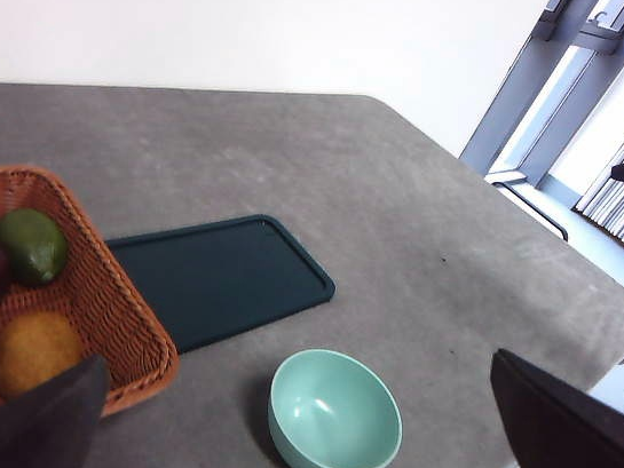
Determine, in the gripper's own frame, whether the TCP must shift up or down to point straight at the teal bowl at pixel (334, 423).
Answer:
In the tool frame, pointing straight at the teal bowl at pixel (334, 423) requires the gripper to move down.
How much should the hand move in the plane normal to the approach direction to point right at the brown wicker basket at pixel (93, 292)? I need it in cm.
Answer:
It's 19.1 cm to the left and 13.8 cm down in the gripper's frame.
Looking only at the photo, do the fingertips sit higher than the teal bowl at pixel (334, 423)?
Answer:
Yes.
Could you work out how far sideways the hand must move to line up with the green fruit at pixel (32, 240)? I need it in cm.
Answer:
It's 23.9 cm to the left.
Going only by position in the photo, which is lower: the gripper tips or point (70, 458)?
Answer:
Point (70, 458) is lower in the photo.
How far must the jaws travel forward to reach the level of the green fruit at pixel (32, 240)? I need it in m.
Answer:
0.327 m more.
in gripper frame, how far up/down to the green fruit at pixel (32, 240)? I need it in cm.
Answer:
The gripper's vertical error to the green fruit at pixel (32, 240), expressed in its own frame, is 9.0 cm down.
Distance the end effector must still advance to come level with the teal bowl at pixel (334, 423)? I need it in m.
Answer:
Roughly 0.297 m.
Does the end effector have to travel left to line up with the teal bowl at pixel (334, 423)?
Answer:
No
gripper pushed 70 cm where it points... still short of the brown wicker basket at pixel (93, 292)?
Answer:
No
